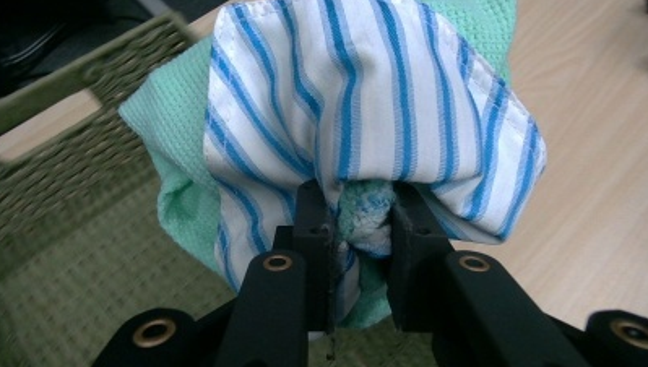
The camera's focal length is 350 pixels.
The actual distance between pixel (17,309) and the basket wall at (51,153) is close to 13.1 centimetres.
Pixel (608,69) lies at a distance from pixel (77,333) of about 56.7 centimetres.
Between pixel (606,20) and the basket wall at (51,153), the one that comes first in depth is the basket wall at (51,153).
